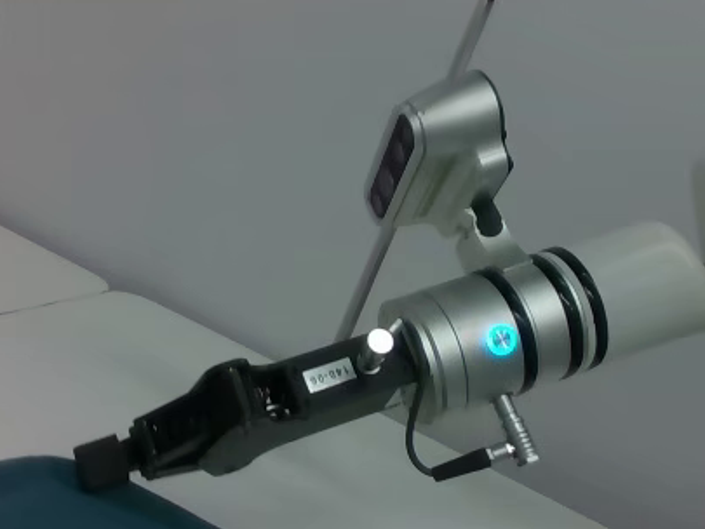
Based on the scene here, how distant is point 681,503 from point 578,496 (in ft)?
0.23

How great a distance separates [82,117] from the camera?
0.85 m

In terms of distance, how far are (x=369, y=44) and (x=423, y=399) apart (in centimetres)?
38.6

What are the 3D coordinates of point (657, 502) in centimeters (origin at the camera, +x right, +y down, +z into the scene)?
(21.9, 17.2, 78.0)

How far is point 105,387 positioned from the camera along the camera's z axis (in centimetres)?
64.1

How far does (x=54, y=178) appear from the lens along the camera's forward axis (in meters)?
0.87

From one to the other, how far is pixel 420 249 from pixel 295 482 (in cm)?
24.1

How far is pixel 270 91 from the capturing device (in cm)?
81.0

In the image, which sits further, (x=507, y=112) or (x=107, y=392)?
(x=507, y=112)

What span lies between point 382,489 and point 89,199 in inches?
14.29

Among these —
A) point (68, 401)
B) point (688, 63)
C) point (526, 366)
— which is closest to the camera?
point (526, 366)

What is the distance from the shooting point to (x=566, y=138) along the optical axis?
2.499 feet

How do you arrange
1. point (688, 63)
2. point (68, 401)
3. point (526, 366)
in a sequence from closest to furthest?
point (526, 366) < point (68, 401) < point (688, 63)

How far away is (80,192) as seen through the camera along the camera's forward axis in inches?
33.94

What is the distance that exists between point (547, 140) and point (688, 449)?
24.2cm

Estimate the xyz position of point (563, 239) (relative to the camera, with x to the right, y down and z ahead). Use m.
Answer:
(0.149, -0.018, 0.771)

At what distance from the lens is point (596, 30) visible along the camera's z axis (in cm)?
74.9

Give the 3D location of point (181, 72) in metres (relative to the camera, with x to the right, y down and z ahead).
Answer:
(-0.133, -0.150, 0.828)

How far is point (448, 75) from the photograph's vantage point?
0.78 m

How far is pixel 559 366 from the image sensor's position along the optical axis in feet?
1.57

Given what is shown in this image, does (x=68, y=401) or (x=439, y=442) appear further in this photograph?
(x=439, y=442)

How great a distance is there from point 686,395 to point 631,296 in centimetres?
31.9

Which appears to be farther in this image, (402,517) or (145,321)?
(145,321)
